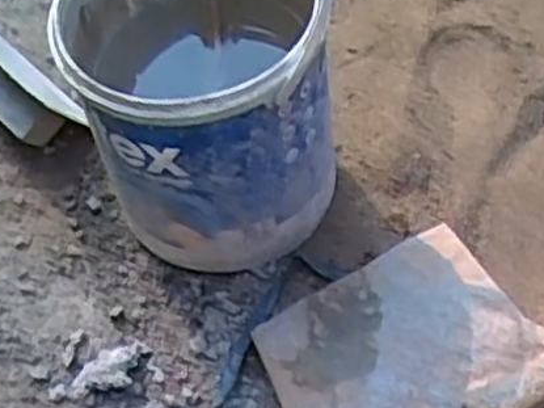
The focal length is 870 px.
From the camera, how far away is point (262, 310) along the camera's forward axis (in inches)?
25.94

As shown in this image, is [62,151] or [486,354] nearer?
[486,354]

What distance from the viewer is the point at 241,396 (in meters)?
0.63

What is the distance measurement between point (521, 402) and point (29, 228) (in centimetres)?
40.9

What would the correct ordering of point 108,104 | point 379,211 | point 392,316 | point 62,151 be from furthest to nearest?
point 62,151, point 379,211, point 392,316, point 108,104

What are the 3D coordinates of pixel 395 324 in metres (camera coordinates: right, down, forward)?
(0.084, 0.083, 0.591)

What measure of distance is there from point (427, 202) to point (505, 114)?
0.11 metres

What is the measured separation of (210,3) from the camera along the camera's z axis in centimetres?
65.6

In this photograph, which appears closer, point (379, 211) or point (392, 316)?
point (392, 316)

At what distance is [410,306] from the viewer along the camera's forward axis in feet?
1.95

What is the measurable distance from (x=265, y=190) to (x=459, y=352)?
0.568 ft

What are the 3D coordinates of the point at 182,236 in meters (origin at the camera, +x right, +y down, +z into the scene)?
(-0.064, 0.024, 0.641)

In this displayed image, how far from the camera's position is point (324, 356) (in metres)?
0.59

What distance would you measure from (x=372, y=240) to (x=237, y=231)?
0.350ft

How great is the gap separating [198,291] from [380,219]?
0.15 meters

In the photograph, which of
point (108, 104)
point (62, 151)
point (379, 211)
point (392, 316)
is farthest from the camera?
point (62, 151)

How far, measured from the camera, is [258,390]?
628 mm

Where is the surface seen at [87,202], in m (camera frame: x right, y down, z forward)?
(-0.149, 0.000, 0.731)

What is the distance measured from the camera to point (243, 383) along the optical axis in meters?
0.63

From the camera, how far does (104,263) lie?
707 millimetres

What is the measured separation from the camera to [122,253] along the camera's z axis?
27.83 inches

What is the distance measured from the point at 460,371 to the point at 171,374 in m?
0.22

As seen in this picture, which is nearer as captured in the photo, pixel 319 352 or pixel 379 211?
pixel 319 352
